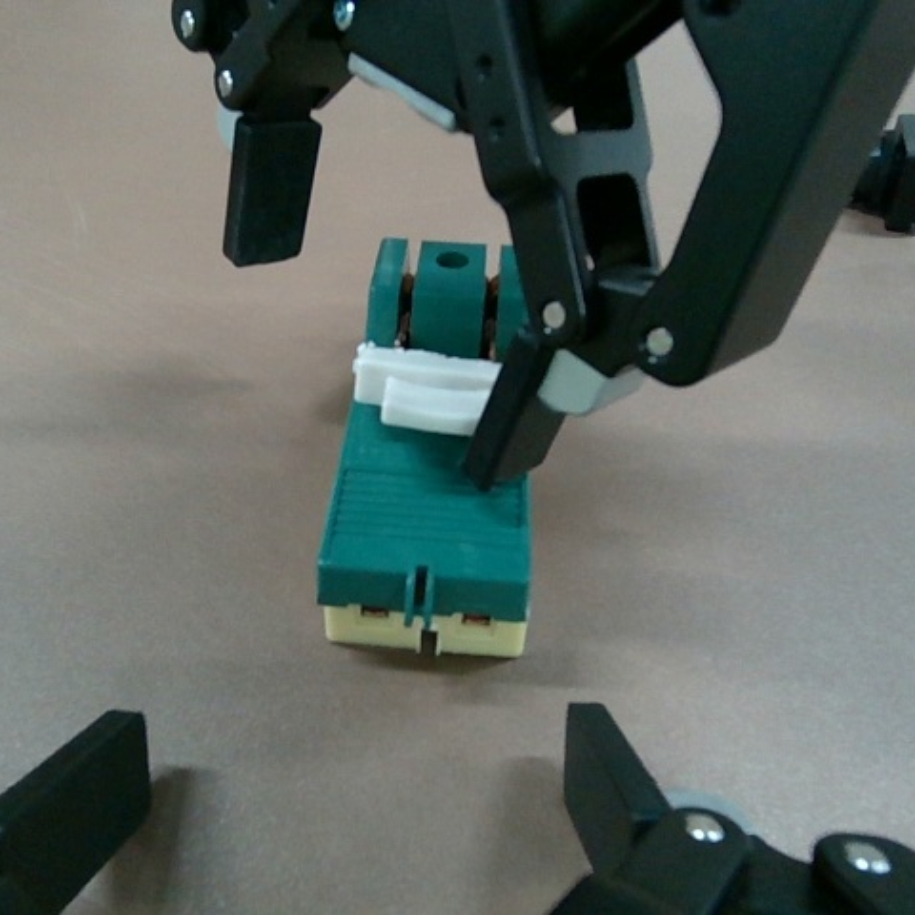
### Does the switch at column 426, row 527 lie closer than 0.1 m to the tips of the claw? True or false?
true

